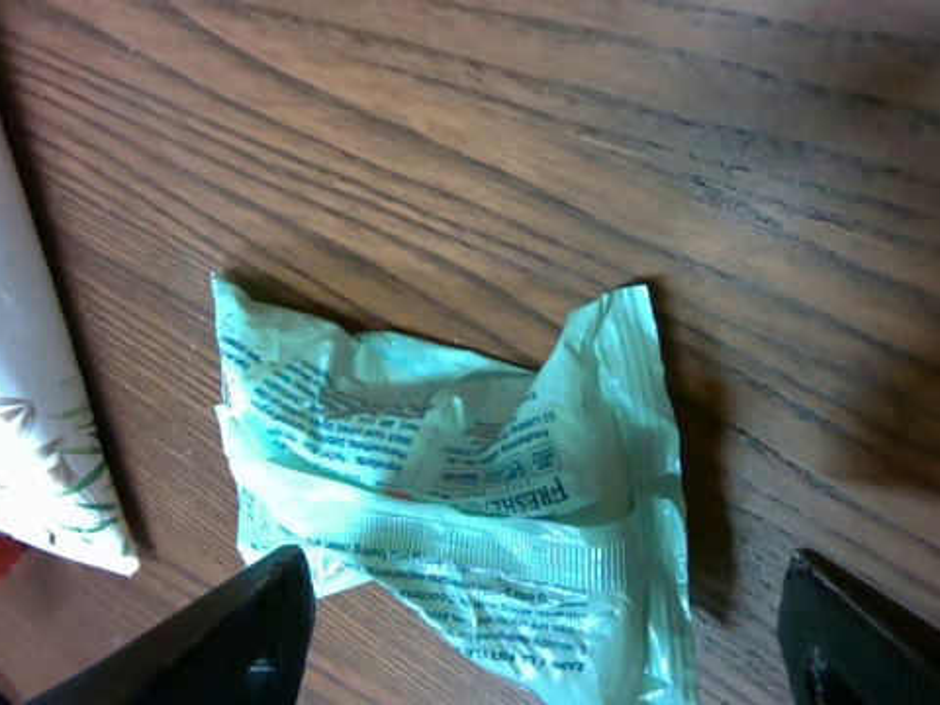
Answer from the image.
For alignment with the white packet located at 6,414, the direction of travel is left.
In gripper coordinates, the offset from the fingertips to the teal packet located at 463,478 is 1cm to the left, 1cm up and 2cm forward.
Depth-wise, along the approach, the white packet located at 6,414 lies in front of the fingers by 8cm.
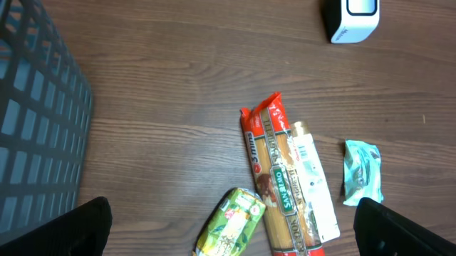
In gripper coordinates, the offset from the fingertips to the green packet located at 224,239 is 1cm to the left, 23cm down and 17cm forward.
